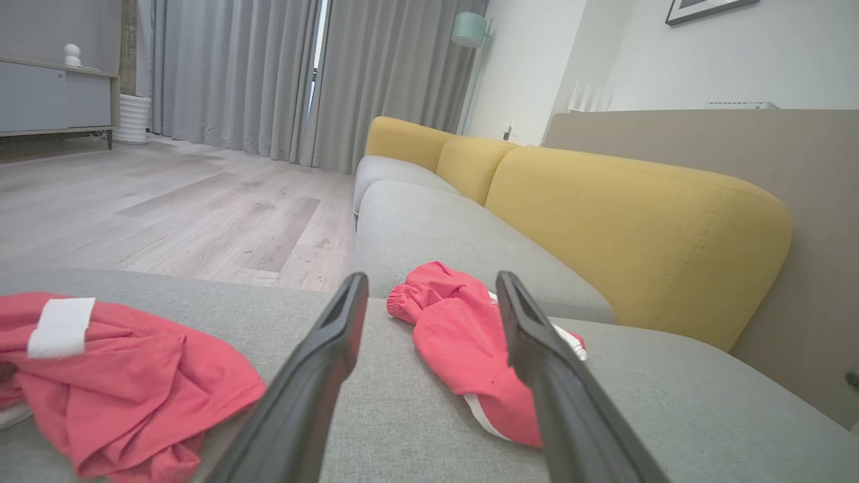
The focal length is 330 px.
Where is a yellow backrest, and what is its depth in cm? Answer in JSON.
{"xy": [666, 232], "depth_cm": 70.9}
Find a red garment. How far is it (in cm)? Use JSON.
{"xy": [126, 400], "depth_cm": 18.1}
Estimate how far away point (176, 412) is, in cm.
18.5
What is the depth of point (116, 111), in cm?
207.8
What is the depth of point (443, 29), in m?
3.18
